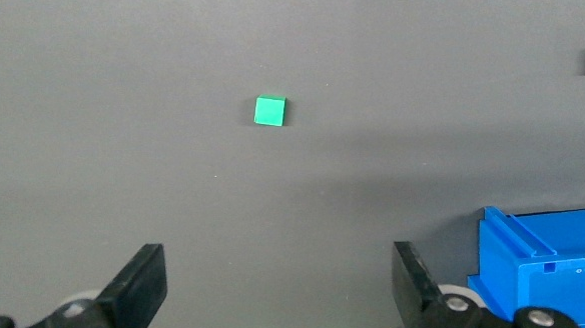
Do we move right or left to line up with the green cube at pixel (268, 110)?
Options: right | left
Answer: left
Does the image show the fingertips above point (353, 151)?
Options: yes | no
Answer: no
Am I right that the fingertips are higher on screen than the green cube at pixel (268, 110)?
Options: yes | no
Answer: no
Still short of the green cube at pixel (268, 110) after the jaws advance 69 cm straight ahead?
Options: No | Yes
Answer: No
